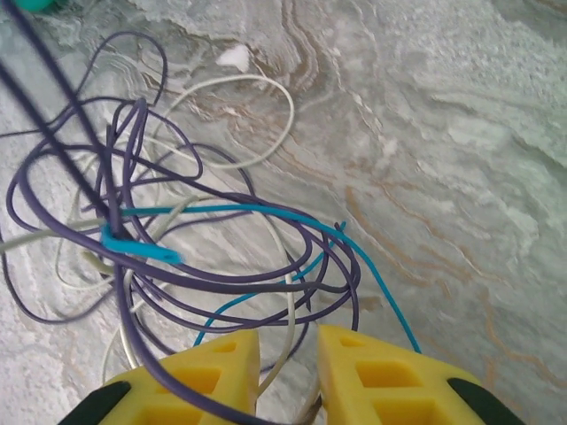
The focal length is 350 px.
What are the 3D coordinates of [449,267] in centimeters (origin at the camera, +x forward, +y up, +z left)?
(13.4, -2.1, -6.4)

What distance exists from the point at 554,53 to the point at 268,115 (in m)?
0.134

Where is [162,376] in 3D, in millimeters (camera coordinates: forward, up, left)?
(63, -30, 22)

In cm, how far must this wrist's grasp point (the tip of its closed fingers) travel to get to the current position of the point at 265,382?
4.1

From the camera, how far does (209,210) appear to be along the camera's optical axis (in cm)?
16.3

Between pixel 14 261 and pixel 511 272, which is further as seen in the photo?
pixel 14 261

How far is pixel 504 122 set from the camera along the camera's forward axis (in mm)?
149

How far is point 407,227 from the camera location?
143mm

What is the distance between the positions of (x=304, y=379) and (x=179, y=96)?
0.161 metres

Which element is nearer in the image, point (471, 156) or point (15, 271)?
point (471, 156)

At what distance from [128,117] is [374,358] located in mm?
178

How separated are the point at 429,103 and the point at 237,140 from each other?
0.308 feet

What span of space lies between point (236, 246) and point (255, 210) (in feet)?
0.061

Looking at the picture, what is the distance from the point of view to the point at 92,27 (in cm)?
23.7

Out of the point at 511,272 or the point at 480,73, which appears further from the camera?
the point at 480,73

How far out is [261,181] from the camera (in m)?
0.165

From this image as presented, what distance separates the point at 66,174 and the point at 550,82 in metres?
0.247

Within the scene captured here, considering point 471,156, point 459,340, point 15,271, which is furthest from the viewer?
point 15,271

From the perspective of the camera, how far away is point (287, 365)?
5.27 inches

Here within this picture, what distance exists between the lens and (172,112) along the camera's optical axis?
193mm

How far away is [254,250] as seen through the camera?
0.154 metres

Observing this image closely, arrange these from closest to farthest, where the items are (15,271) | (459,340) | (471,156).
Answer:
(459,340) → (471,156) → (15,271)

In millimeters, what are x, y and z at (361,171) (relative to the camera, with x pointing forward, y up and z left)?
(156, 19, -34)

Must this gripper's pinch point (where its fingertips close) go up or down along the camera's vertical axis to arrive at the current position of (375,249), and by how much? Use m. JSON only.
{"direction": "up", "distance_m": 0.020}

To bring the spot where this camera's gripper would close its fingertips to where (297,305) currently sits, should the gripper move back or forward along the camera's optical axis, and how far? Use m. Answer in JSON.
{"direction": "forward", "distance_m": 0.045}

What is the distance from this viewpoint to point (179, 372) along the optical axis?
0.070m

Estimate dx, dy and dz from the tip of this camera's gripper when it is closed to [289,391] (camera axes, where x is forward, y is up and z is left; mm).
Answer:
(37, -32, -1)
